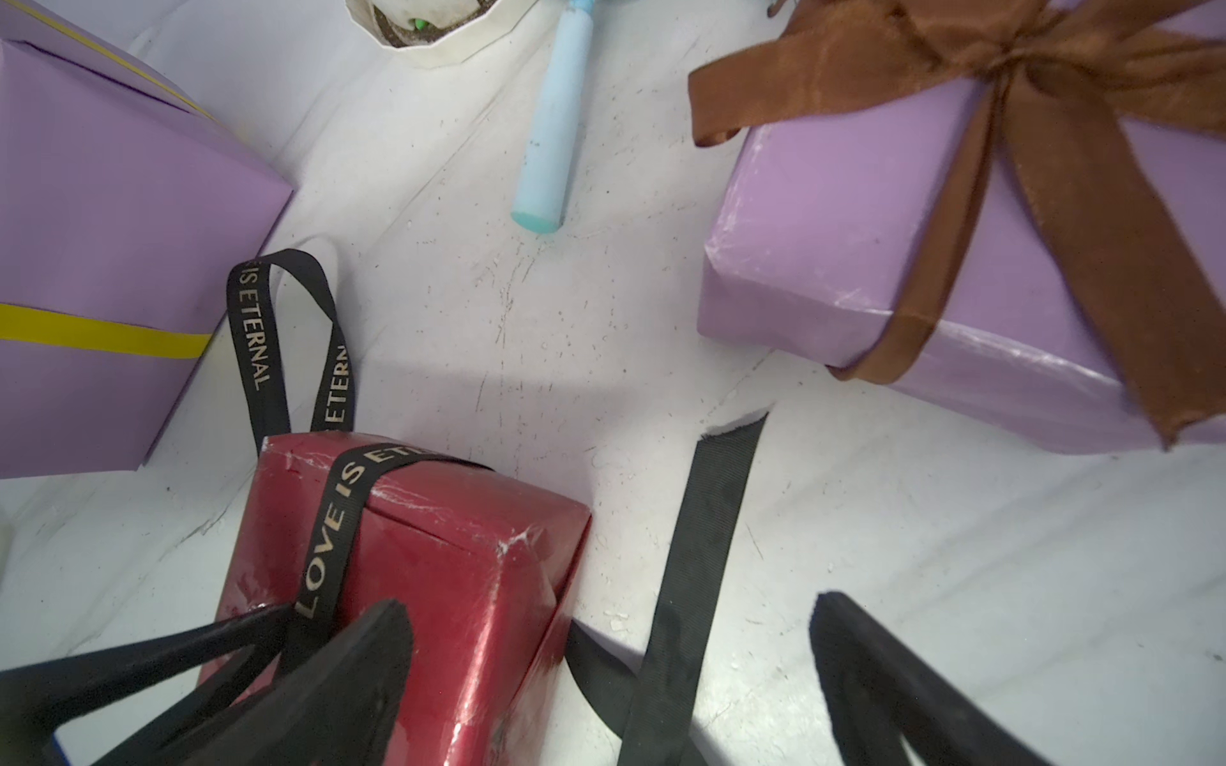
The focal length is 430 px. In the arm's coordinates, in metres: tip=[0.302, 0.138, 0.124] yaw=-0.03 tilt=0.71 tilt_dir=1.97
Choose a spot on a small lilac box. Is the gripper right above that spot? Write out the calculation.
Small lilac box: pixel (850, 218)
Where the gripper would land: (686, 535)
Offset right in the image ≈ 0.060 m
Offset up in the image ≈ 0.095 m
Image right, in the arm's axes = (cos(yaw), sin(yaw)) = (cos(-0.03), sin(-0.03)) = (1.000, -0.030)
Image up, in the arm's axes = (-sin(yaw), cos(yaw)) = (0.030, 1.000)
Move = offset right × image right + offset up × image up = 0.060 × (1.000, -0.030) + 0.095 × (0.030, 1.000) = (0.063, 0.093) m
New position = tip + move = (0.302, 0.138) + (0.063, 0.093) = (0.365, 0.231) m
Distance to move = √(0.063² + 0.093²) = 0.112 m
Lined up (within 0.02 m)? 0.112 ≥ 0.02, so no
